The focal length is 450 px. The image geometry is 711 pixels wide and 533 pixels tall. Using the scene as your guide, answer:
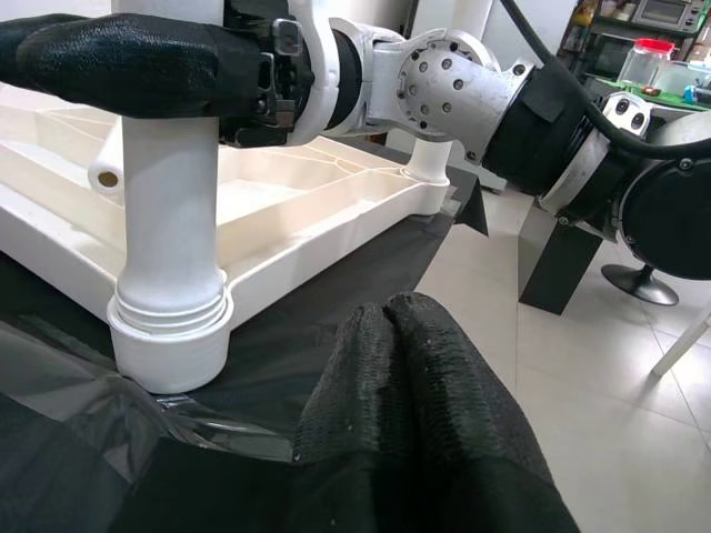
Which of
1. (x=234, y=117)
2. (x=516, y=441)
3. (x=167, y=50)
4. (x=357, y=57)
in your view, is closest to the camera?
(x=516, y=441)

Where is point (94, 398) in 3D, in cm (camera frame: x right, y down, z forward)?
(-11.1, 5.6, 19.0)

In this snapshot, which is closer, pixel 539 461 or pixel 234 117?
pixel 539 461

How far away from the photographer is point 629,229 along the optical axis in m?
0.207

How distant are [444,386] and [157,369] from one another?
6.87 inches

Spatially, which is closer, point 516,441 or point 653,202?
point 516,441

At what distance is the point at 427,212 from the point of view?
0.473 metres

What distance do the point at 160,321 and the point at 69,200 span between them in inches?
5.40

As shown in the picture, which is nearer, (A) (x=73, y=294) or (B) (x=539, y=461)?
(B) (x=539, y=461)

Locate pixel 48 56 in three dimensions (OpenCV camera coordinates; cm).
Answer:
(-8.0, -5.4, 11.7)

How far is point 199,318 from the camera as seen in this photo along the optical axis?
0.673 ft

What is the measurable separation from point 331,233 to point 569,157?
0.529 ft

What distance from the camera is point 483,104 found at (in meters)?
0.211

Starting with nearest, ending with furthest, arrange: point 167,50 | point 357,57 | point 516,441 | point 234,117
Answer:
point 516,441 → point 167,50 → point 234,117 → point 357,57

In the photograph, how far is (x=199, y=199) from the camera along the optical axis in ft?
0.609

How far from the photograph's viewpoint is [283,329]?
26.8 cm

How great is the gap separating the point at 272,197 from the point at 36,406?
0.915 feet

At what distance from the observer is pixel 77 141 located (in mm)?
375

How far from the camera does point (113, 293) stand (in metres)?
0.204

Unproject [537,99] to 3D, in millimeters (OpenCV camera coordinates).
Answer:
(79, -74, 201)

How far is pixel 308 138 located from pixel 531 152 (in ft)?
0.340

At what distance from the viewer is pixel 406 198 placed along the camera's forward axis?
1.428 feet

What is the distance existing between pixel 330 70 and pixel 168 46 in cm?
7.5
